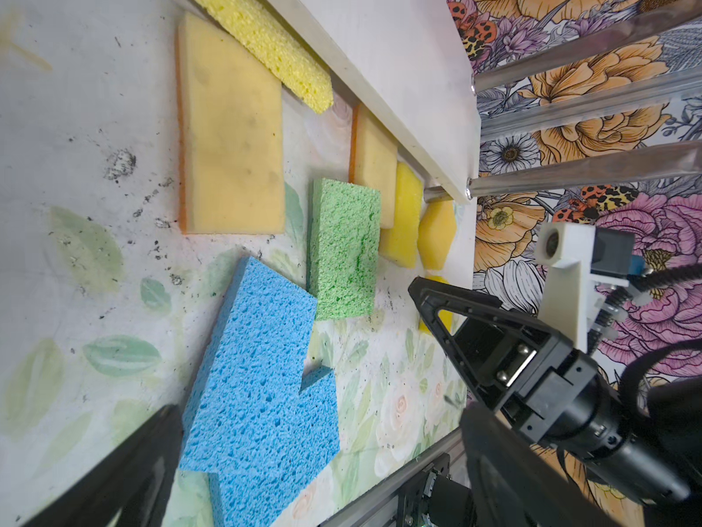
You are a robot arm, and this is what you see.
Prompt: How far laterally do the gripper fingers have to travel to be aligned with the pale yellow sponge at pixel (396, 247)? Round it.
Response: 9 cm right

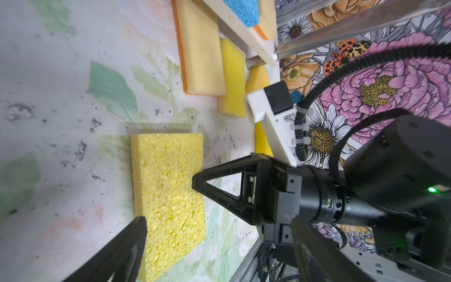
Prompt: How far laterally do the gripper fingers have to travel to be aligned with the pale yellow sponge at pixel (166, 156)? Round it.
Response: 5 cm left

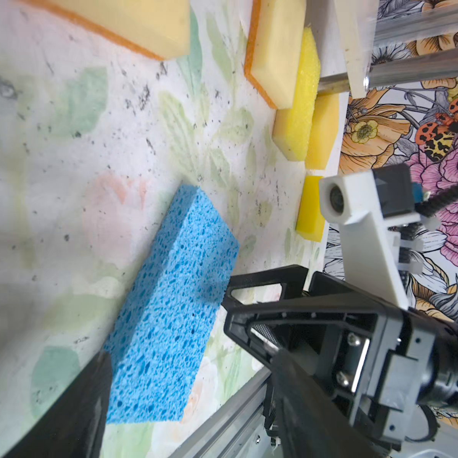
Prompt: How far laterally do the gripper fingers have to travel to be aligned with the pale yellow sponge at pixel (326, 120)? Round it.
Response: 19 cm right

